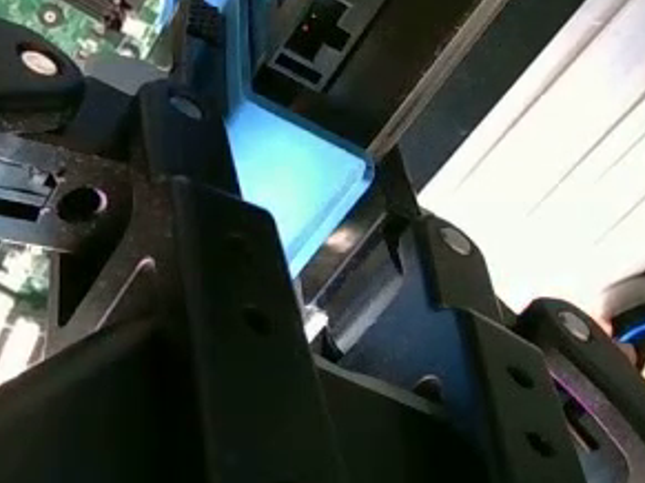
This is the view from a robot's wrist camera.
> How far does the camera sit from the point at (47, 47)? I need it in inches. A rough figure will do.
Looks like 4 inches.
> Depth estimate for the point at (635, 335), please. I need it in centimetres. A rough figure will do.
Looks like 48 centimetres.
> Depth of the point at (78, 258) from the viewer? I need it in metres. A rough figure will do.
Somewhere near 0.11 metres.
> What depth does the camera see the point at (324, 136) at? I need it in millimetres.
That's 138 millimetres.
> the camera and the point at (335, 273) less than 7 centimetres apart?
no
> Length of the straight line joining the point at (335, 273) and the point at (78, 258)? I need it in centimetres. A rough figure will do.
About 5 centimetres, straight-line.
